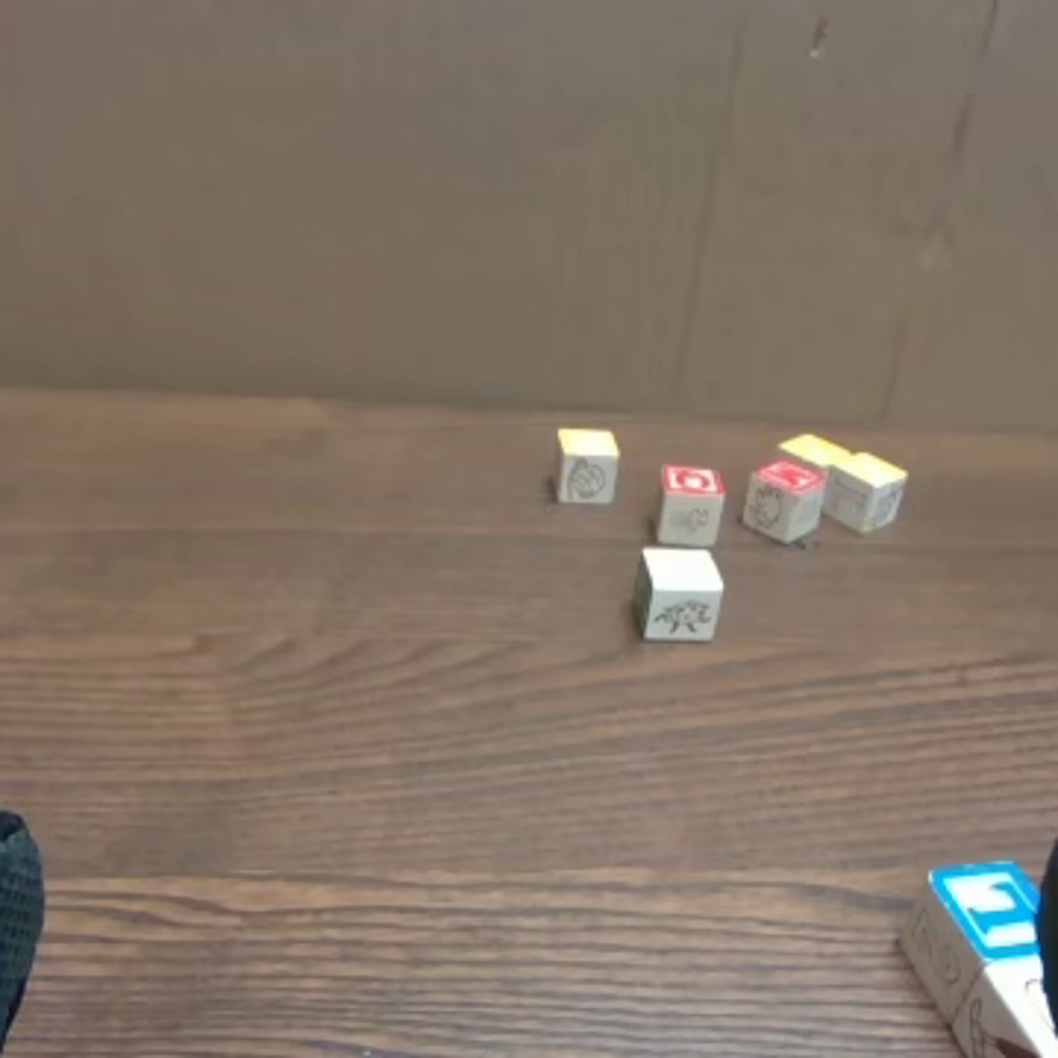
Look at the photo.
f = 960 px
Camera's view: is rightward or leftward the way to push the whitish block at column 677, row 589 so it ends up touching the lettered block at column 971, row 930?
Rightward.
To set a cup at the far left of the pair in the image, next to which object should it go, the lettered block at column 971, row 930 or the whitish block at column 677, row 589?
The whitish block.
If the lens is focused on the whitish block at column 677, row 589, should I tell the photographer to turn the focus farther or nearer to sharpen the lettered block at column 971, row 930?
Nearer.
